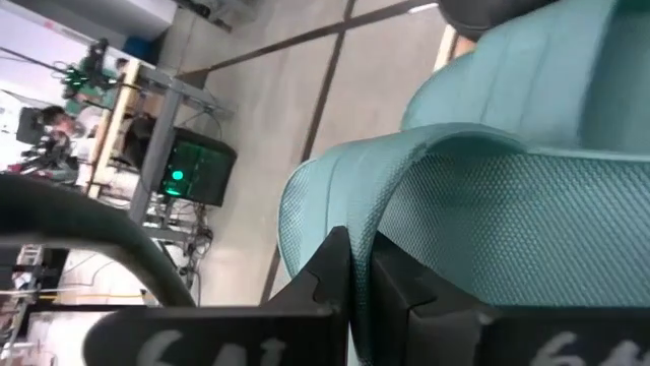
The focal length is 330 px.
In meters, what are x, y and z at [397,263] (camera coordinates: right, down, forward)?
(0.016, 0.018, 0.075)

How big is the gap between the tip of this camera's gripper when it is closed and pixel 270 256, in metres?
1.97

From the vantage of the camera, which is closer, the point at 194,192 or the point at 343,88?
the point at 343,88

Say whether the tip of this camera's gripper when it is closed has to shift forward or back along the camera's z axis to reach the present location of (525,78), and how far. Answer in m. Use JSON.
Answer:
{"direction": "forward", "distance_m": 0.054}

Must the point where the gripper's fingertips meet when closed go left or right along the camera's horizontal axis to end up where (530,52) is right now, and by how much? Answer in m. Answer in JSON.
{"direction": "right", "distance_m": 0.093}

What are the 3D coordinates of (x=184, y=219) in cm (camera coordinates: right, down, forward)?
(-128.7, 29.1, 295.7)

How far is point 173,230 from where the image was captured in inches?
113.16

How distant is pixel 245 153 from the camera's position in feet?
8.49

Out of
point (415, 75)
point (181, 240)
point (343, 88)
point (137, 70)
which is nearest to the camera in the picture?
point (415, 75)

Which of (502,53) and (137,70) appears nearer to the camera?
(502,53)

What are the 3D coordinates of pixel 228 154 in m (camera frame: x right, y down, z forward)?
(-0.800, -0.264, 2.657)

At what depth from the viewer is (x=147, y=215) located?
2.75 meters

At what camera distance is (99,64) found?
243.4cm

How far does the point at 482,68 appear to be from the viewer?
19.0cm

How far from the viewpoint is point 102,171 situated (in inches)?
92.47

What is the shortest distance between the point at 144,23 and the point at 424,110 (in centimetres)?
564.2

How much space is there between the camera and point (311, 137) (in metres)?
1.97

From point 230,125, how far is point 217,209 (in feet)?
2.54

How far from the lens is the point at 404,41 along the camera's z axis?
1580 mm

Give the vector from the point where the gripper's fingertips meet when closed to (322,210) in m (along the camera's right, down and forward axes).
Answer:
(-0.012, -0.010, 0.016)

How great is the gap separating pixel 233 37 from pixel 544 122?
12.528 ft

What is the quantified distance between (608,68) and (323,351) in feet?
0.61

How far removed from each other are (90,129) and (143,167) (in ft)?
1.77

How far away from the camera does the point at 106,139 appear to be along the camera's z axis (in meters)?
2.34

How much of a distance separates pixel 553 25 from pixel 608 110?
0.05 meters

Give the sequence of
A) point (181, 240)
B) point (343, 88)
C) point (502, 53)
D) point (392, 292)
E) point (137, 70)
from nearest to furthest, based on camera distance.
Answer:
point (392, 292)
point (502, 53)
point (343, 88)
point (137, 70)
point (181, 240)

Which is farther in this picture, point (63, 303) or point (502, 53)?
point (63, 303)
